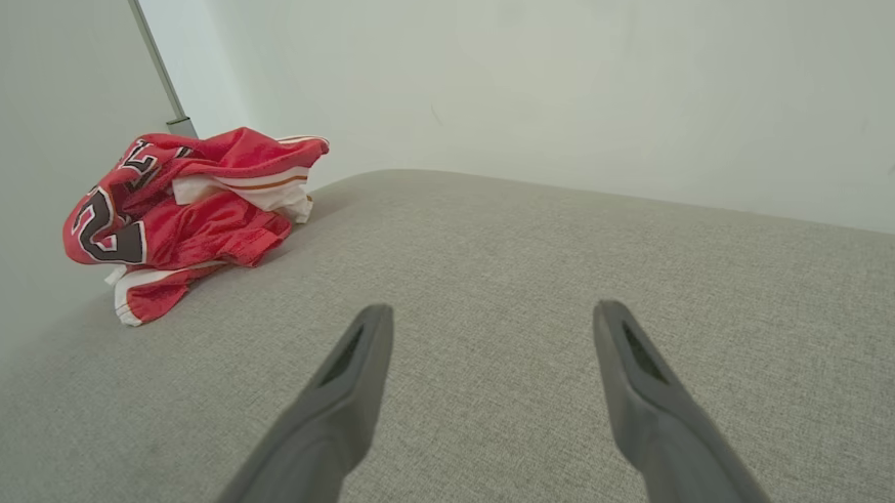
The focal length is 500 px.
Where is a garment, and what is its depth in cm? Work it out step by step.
Pixel: (182, 209)
Edge pixels: (144, 134), (252, 266)
Apparent size = sqrt((252 - 144)**2 + (266 - 134)**2) = 171 px
True size ~ 14.8 cm
Distance from the camera = focal length * true size / apparent size = 500 * 14.8 / 171 = 43.3 cm
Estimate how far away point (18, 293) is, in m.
0.843
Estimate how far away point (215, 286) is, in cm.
40.0
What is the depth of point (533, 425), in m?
0.229
